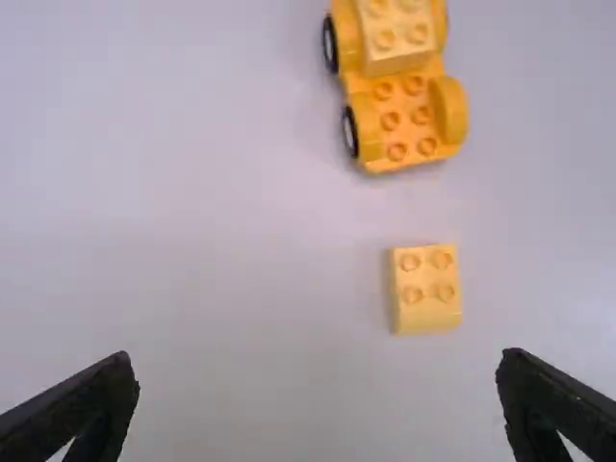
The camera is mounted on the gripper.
**Question:** If someone looks at a mirrored copy of this photo, which side, left or right, should they search for the wheeled yellow car?
**Answer:** left

**Question:** Reading the camera's view from left to right, is the gripper reached before the pale yellow studded block at (426, 297)?
**Answer:** yes

